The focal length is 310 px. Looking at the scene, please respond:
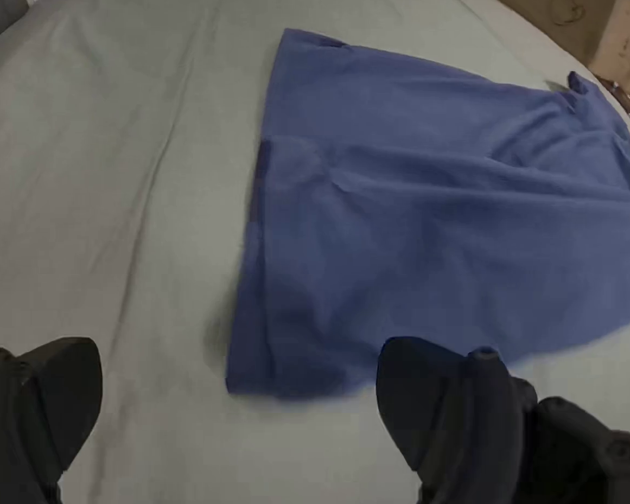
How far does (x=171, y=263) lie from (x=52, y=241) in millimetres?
92

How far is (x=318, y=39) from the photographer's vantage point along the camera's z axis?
28.2 cm

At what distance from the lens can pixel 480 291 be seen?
17.8cm

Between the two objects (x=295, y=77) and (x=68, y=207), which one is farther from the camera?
(x=295, y=77)

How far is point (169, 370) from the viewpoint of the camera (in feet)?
0.45

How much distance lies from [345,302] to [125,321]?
119 mm

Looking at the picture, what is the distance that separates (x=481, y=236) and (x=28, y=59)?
1.953ft

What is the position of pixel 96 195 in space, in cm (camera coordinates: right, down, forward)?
(-15.0, -3.7, 17.4)

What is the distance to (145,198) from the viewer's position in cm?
17.7

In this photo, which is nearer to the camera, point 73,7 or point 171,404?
point 171,404

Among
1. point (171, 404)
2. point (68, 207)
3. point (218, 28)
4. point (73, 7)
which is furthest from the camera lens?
point (73, 7)

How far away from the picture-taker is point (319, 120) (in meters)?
0.23

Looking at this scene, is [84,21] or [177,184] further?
[84,21]

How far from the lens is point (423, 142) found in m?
0.23

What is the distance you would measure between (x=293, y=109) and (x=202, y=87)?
0.293 feet

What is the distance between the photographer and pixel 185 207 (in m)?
0.18

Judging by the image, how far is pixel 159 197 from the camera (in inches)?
7.05

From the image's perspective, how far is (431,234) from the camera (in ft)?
0.63

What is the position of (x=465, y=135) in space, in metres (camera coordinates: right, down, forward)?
(0.137, -0.094, 0.242)

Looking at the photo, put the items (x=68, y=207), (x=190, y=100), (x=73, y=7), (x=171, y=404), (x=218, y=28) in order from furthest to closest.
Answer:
(x=73, y=7), (x=218, y=28), (x=190, y=100), (x=68, y=207), (x=171, y=404)

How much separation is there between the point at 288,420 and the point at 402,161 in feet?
0.58

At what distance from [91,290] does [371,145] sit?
0.700 ft

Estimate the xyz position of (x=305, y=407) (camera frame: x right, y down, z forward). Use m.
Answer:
(-0.001, 0.076, 0.141)
